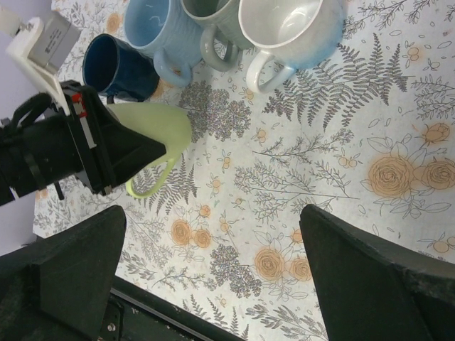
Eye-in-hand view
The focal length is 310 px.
Working up from the photo's lower edge, would the green mug at 155,120 be met later than the white mug at 285,20?

no

Suppose the white mug at 285,20 and the green mug at 155,120 swapped positions. From the camera's view, which side of the white mug at 285,20 would the green mug at 155,120 sit on, right or left?

right

From the camera's view, to catch the white mug at 285,20 before it topples sideways into the light blue mug at 163,33, put the support on its left or right side?

left

If objects in the photo were listed from top to bottom, which of the green mug at 155,120 or the white mug at 285,20 would come later?

the green mug

